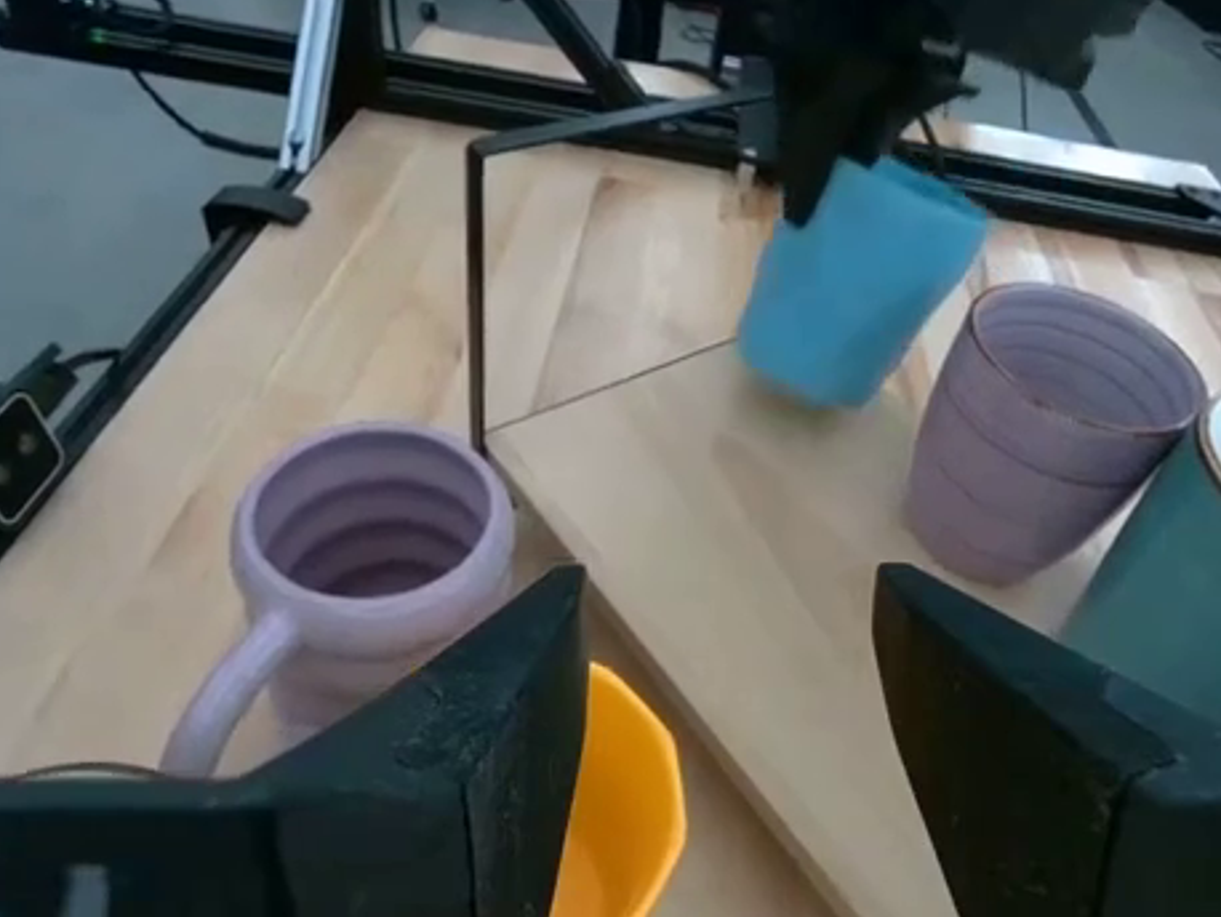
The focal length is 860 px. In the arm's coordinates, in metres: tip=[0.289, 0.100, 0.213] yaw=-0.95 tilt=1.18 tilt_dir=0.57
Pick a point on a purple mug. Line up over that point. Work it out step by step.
Purple mug: at (1054, 430)
Going straight down, the gripper lands: below the image
Error right in the image ≈ 0.136 m
Error up in the image ≈ 0.151 m
Image right, in the arm's axes = (cos(yaw), sin(yaw)) = (cos(-0.95), sin(-0.95)) = (0.582, -0.813)
Image up, in the arm's axes = (-sin(yaw), cos(yaw)) = (0.813, 0.582)
Move = error right × image right + error up × image up = 0.136 × (0.582, -0.813) + 0.151 × (0.813, 0.582) = (0.202, -0.023) m
Target = tip + move = (0.289, 0.100) + (0.202, -0.023) = (0.491, 0.077) m
Length of the move = √(0.202² + (-0.023)²) = 0.203 m
Lined up already (within 0.02 m)? 0.203 ≥ 0.02, so no
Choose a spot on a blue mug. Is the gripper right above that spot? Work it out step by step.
Blue mug: at (862, 281)
Going straight down, the gripper lands: below the image
Error right in the image ≈ 0.085 m
Error up in the image ≈ 0.242 m
Image right, in the arm's axes = (cos(yaw), sin(yaw)) = (cos(-0.95), sin(-0.95)) = (0.582, -0.813)
Image up, in the arm's axes = (-sin(yaw), cos(yaw)) = (0.813, 0.582)
Move = error right × image right + error up × image up = 0.085 × (0.582, -0.813) + 0.242 × (0.813, 0.582) = (0.246, 0.072) m
Target = tip + move = (0.289, 0.100) + (0.246, 0.072) = (0.535, 0.172) m
Length of the move = √(0.246² + 0.072²) = 0.256 m
Lined up (within 0.02 m)? 0.256 ≥ 0.02, so no
